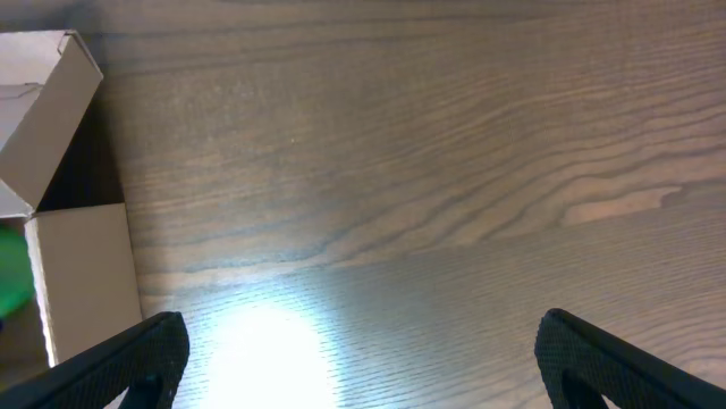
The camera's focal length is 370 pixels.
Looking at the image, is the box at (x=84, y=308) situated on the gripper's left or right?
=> left
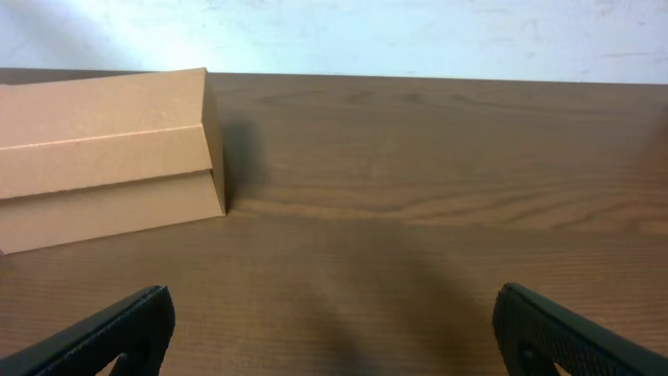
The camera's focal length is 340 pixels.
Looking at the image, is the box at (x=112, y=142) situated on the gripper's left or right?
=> left
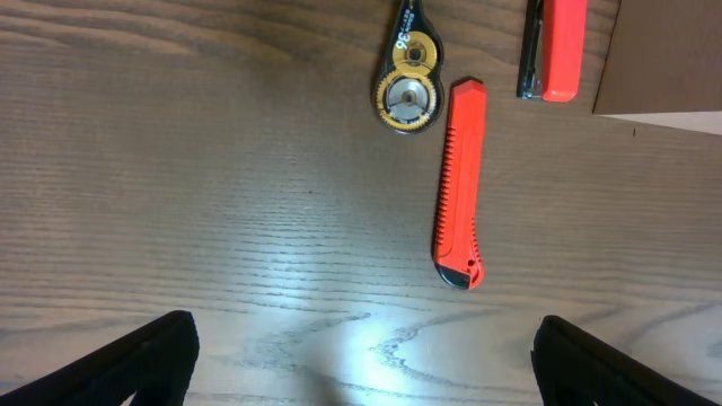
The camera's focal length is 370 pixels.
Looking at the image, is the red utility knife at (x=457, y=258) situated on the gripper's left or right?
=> right
